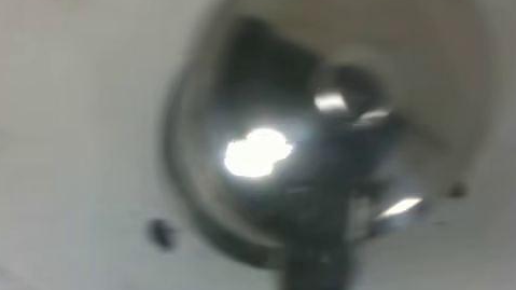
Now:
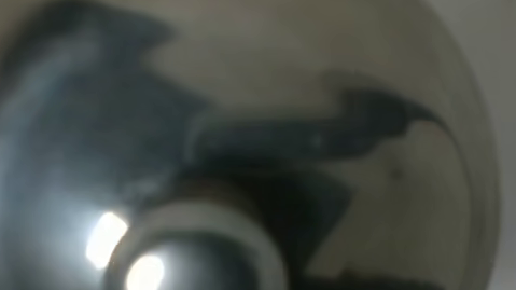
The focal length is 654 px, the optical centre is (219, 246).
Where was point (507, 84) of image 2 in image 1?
[502, 91]
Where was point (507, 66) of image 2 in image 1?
[501, 79]
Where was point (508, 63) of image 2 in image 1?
[502, 77]
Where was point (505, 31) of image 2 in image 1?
[498, 56]
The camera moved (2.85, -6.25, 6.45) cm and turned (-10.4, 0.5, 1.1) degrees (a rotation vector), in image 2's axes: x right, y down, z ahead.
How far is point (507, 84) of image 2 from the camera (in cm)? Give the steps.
Match in image 1: (502, 91)
Lens distortion: small
Corrected for the turn = (502, 91) rotated by (10.4, -0.5, -1.1) degrees = (509, -47)
Shift in y = -47 - 84 = -131 px
Pixels from centre = -47 - 246 = -293 px
Depth = (focal length * move down - pixels from centre * move ahead) / shift = (654 * (-6.25) - (-293) * 6.45) / (-131) = (-4087.5 - (-1889.85)) / (-131) = -2197.65 / (-131) = 16.8 cm
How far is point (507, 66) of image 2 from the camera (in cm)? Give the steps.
Match in image 1: (501, 79)
Lens distortion: small
Corrected for the turn = (501, 79) rotated by (10.4, -0.5, -1.1) degrees = (508, -60)
Shift in y = -60 - 66 = -126 px
Pixels from centre = -60 - 246 = -306 px
Depth = (focal length * move down - pixels from centre * move ahead) / shift = (654 * (-6.25) - (-306) * 6.45) / (-126) = (-4087.5 - (-1973.7)) / (-126) = -2113.8 / (-126) = 16.8 cm
